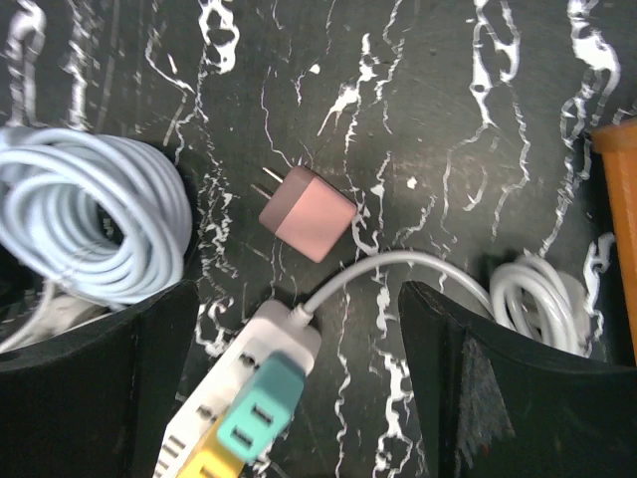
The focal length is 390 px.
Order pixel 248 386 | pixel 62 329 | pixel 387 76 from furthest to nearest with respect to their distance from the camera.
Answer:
pixel 62 329
pixel 387 76
pixel 248 386

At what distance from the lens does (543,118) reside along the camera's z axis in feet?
0.737

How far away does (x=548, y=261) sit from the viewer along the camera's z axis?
0.239 meters

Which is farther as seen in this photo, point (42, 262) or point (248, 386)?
point (42, 262)

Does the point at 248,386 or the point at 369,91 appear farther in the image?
the point at 369,91

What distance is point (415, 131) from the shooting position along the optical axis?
23.5cm

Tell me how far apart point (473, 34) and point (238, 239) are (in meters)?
0.188

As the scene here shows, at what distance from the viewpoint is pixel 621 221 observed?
209mm

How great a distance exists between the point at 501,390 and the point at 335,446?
0.796ft

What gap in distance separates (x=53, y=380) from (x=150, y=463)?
0.179 ft

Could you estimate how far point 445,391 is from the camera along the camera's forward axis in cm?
9.9

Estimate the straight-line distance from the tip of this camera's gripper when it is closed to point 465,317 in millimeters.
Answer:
66

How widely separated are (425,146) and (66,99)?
9.27 inches

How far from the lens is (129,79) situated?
249 millimetres

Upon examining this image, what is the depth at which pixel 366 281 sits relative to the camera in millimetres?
255

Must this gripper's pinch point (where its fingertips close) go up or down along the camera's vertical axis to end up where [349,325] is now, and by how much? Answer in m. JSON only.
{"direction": "down", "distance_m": 0.038}

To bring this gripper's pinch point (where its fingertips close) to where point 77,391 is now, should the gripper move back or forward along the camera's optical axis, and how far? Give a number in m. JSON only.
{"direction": "back", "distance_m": 0.077}

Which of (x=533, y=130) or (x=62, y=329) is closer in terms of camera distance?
(x=533, y=130)

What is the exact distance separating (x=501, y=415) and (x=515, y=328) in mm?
182

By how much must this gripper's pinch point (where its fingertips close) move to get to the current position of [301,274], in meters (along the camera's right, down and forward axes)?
(-0.004, 0.004, 0.110)

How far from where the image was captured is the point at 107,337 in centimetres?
8.7

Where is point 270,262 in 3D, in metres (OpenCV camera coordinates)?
(-0.033, 0.013, 0.261)

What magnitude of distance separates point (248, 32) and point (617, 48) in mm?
210

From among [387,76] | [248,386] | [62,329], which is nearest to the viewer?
[248,386]

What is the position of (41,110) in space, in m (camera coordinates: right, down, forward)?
(-0.186, -0.089, 0.260)

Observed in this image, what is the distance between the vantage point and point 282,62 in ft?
0.775

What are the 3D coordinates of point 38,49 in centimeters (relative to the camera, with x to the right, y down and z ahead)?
(-18.3, -12.6, 25.2)
